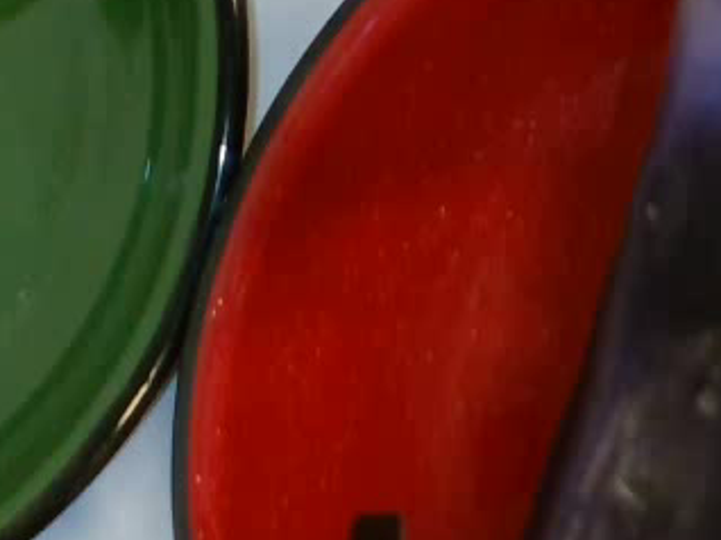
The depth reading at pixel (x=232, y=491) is 24.0 cm.
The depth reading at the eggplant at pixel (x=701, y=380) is 21.6 cm.
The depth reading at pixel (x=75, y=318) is 27.4 cm.
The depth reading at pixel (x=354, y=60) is 23.5 cm.
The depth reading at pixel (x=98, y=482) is 27.8 cm.
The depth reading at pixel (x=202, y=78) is 24.3 cm.
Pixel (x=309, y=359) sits 25.4 cm from the camera.
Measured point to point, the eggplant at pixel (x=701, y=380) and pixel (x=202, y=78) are 10.0 cm apart.
